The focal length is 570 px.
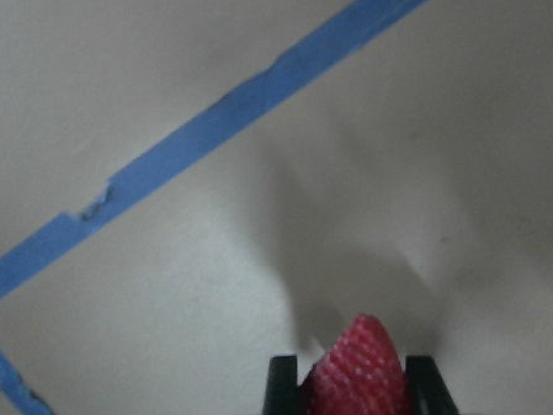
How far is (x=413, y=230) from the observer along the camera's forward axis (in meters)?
0.15

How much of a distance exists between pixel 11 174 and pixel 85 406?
0.08m

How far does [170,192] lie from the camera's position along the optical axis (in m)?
0.16

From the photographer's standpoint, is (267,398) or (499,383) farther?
(499,383)

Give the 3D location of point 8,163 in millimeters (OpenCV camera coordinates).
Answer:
(-75, -13, 164)

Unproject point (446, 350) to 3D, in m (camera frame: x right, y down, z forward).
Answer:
(0.047, 0.040, 0.158)

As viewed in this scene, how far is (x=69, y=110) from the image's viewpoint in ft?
0.51

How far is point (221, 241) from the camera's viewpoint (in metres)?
0.16

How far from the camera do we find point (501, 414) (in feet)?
0.53

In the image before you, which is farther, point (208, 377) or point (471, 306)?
point (208, 377)

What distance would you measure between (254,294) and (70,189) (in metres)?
0.06

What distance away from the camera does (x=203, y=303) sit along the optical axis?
0.17 m

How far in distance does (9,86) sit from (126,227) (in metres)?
0.05

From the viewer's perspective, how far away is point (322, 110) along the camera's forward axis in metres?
0.14

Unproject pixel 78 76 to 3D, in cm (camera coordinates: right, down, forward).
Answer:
(-5.2, -3.5, 15.3)

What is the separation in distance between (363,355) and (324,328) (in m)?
0.03

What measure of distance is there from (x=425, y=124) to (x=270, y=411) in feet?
0.26

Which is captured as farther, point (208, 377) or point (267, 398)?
point (208, 377)

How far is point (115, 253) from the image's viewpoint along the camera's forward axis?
16.7cm

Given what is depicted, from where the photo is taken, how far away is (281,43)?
142 mm
